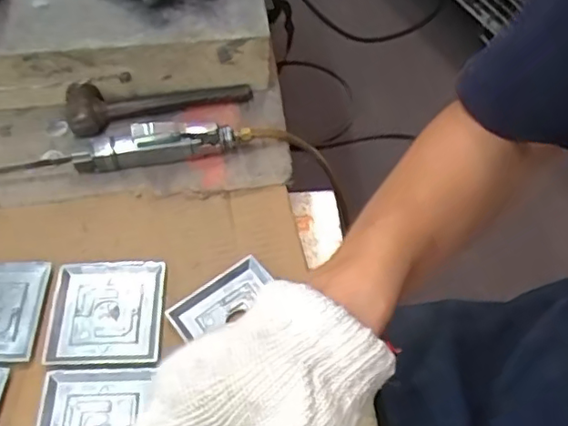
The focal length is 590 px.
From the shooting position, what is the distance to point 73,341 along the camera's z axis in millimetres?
471

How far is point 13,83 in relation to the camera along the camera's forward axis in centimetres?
60.6

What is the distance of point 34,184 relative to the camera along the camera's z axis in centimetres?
58.1

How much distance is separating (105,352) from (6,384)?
7.8cm

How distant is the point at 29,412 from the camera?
0.440 m

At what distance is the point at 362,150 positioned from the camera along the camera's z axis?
5.048ft

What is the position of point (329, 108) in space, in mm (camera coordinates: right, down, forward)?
(123, -279, 1580)

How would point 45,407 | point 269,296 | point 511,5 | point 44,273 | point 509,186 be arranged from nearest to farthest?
point 269,296 < point 509,186 < point 45,407 < point 44,273 < point 511,5

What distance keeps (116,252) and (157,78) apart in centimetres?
19.6

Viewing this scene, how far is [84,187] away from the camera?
0.571 meters

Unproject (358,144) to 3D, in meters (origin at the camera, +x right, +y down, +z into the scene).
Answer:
(0.191, -0.177, 1.519)

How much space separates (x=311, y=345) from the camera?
236mm

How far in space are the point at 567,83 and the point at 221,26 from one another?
0.351m

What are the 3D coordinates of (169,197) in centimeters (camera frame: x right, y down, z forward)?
(-10.9, -1.5, 55.7)

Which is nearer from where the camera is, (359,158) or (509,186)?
(509,186)

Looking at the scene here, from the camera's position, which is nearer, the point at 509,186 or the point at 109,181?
the point at 509,186

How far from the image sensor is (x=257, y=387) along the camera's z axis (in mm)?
224

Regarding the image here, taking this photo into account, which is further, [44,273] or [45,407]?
[44,273]

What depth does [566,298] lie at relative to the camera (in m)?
0.503

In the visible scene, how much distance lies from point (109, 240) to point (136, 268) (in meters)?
0.040

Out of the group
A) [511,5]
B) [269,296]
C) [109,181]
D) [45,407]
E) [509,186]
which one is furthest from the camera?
[511,5]

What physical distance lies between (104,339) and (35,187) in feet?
0.647

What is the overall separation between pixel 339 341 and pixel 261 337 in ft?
0.105
